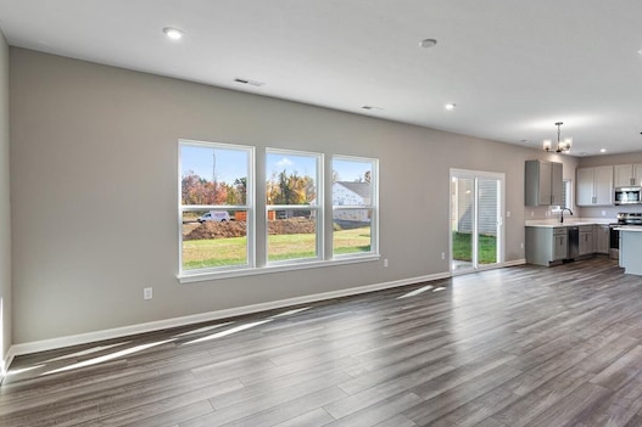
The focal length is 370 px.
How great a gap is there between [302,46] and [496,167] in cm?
591

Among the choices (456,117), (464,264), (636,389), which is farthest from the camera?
(464,264)

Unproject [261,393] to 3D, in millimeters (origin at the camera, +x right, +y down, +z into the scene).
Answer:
(-426, 1312, 2679)

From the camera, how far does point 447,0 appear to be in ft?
8.17

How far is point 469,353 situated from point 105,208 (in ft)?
12.6

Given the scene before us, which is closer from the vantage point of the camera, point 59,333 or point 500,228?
point 59,333

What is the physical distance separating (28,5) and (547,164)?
930 centimetres

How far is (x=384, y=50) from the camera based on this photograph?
3.33 m

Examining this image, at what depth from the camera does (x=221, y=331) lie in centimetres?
402

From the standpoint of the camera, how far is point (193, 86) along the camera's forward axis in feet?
14.2

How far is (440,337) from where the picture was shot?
3654mm

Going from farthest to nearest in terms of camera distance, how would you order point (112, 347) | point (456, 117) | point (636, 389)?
point (456, 117) → point (112, 347) → point (636, 389)

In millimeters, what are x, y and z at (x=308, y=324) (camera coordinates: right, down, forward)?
(-129, 1274, 4194)

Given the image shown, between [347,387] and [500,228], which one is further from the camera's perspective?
[500,228]

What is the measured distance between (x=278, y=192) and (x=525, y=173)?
6347 millimetres

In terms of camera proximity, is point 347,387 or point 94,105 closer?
point 347,387

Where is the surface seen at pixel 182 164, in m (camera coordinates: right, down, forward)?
(-1.59, -0.56, 4.37)

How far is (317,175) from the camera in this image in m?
5.35

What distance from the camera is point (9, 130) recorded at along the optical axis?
346 cm

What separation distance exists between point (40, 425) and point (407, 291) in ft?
14.9

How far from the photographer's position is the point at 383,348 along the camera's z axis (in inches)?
134

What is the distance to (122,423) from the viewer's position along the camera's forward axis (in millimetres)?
2373

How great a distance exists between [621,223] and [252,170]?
30.8 feet
